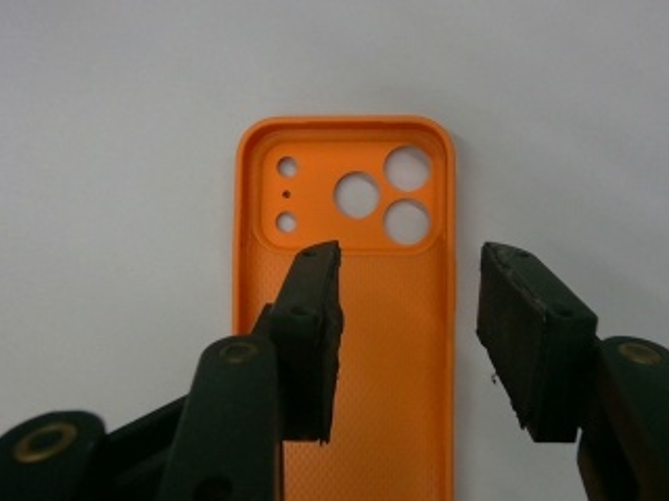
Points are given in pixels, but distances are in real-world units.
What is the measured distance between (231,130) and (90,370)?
0.340ft

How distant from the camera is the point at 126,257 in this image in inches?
6.97

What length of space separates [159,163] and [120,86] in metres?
0.035

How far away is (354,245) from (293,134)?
1.78 inches

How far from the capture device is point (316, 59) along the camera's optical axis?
0.569 feet

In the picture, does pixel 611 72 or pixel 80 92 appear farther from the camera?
pixel 80 92

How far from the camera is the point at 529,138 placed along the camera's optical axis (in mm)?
161

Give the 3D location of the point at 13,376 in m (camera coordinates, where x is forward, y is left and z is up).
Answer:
(0.179, 0.119, -0.047)

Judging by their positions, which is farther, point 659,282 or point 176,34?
point 176,34

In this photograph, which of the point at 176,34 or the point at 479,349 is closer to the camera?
the point at 479,349

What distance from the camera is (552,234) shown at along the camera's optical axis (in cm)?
15.7

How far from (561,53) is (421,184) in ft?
0.236

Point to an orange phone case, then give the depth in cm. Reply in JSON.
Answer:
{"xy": [396, 303], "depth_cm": 16.0}

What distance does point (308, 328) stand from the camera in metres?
0.070

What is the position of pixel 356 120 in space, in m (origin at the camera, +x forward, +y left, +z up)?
(0.156, -0.008, 0.045)

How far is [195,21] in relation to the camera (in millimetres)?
181

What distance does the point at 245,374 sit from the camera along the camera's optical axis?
2.51 inches

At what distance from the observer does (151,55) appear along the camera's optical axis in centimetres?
18.2
